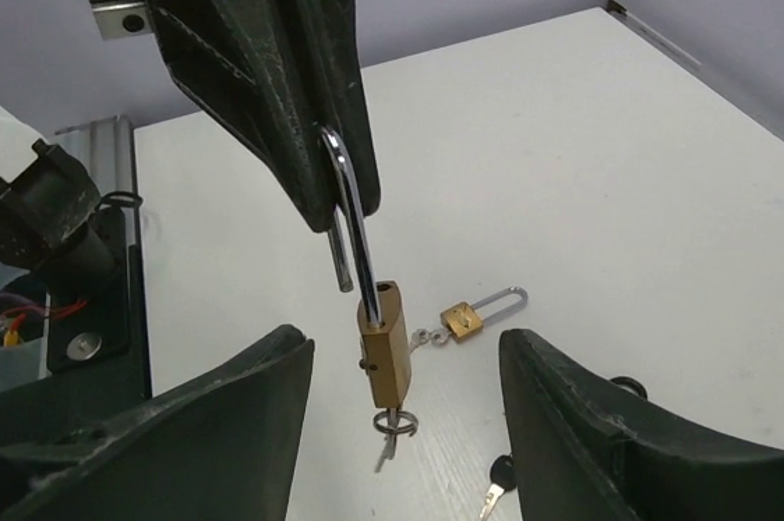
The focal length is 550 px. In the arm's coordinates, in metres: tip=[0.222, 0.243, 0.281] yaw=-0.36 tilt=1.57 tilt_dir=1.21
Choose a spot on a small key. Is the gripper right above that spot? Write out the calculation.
Small key: pixel (502, 474)
Going straight down, the gripper lands at: (404, 339)
Offset right in the image ≈ 0.049 m
Offset up in the image ≈ 0.058 m, ignoring height (the point only appears below the landing spot because of the viewpoint)
Image right, in the arm's axes = (cos(yaw), sin(yaw)) = (cos(-0.36), sin(-0.36)) = (0.936, -0.352)
Image up, in the arm's axes = (-sin(yaw), cos(yaw)) = (0.352, 0.936)
Move = offset right * image right + offset up * image up = 0.049 * (0.936, -0.352) + 0.058 * (0.352, 0.936) = (0.066, 0.037) m
Goal = tip + move = (0.222, 0.243) + (0.066, 0.037) = (0.288, 0.280) m
Length of the move = sqrt(0.066^2 + 0.037^2) = 0.076 m
Lined up (within 0.02 m)? 0.076 >= 0.02, so no
